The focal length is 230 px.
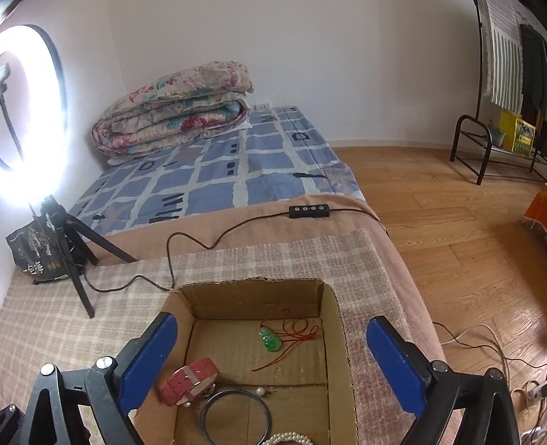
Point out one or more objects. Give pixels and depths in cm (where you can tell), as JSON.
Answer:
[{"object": "checked blanket", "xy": [268, 256], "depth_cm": 33.4}, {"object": "dark bangle", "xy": [235, 422]}, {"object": "black bag", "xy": [42, 254]}, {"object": "red watch strap", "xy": [189, 382], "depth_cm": 15.1}, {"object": "red cord", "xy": [284, 337]}, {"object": "tripod", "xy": [57, 217]}]

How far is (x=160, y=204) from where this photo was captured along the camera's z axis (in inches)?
21.37

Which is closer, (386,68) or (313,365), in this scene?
(313,365)

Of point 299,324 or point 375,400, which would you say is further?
point 299,324

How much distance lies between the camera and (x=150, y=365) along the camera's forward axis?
0.233 ft

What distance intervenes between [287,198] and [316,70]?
1.14 meters

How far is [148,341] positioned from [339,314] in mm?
156

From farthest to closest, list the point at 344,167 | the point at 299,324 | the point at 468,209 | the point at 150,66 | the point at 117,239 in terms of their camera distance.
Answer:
the point at 150,66 > the point at 468,209 > the point at 344,167 > the point at 117,239 > the point at 299,324

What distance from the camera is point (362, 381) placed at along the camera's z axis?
17.9 cm

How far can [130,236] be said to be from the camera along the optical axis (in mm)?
422

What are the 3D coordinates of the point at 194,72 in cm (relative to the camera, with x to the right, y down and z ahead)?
(-30.4, -60.3, 75.2)

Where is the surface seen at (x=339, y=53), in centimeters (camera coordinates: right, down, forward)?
(39.4, -102.3, 109.9)

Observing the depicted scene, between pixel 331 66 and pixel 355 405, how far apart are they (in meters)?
1.52

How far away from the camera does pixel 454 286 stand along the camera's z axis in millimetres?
583

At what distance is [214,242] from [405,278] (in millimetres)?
300

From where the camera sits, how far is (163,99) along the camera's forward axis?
0.77 meters

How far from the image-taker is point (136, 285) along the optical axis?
317 mm

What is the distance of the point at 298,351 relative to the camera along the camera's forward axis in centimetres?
21.6
